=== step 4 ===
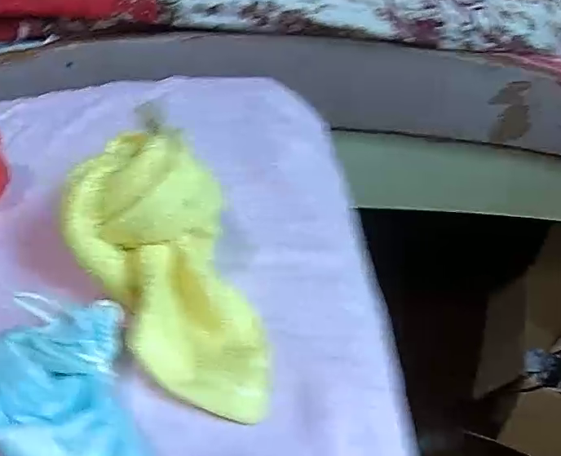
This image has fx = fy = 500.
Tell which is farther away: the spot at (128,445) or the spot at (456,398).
spot at (456,398)
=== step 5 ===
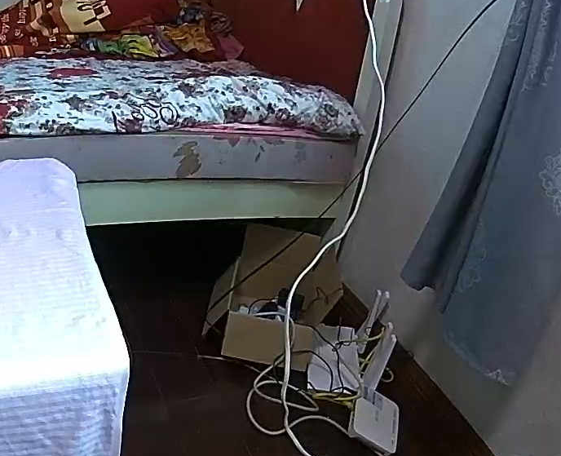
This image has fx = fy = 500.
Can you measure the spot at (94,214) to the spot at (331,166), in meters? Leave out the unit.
0.563
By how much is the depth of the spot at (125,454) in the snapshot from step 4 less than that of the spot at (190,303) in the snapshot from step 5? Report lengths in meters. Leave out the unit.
1.140
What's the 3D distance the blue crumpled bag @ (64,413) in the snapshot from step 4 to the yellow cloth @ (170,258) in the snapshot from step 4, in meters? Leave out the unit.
0.071
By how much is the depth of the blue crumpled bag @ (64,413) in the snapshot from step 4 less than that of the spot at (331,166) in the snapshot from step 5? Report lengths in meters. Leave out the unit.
1.092
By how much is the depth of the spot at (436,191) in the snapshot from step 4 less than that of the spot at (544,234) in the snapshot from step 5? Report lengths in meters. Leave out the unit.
0.097
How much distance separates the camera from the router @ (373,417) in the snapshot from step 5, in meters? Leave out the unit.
0.985
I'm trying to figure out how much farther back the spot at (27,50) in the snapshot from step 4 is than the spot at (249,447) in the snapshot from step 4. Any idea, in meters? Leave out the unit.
0.260
